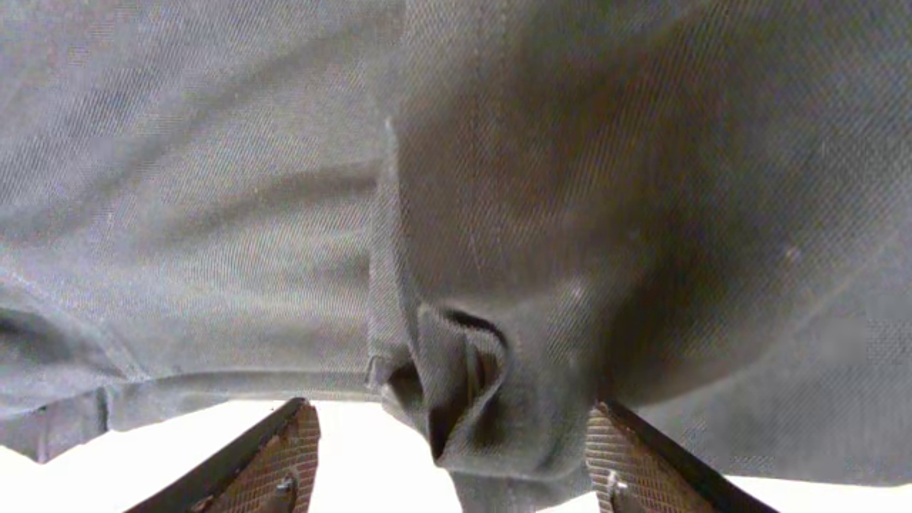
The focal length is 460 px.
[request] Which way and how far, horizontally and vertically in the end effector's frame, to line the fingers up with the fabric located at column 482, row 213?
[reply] right 0.3 inches, up 1.4 inches
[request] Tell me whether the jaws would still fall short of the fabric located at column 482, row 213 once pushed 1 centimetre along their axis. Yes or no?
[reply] yes
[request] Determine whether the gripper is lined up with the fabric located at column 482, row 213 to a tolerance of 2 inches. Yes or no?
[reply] yes
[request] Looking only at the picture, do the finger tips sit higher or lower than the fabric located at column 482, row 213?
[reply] lower
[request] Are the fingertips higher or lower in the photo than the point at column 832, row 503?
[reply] higher
